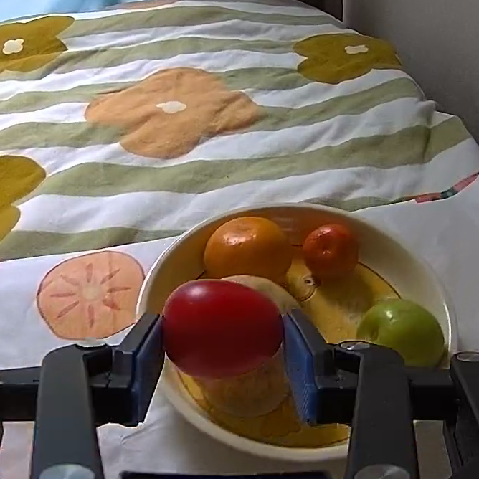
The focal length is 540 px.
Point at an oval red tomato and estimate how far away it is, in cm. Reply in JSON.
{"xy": [219, 328], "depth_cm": 13.9}
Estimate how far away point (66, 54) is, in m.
1.074
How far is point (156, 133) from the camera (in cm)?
85.8
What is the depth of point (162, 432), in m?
0.294
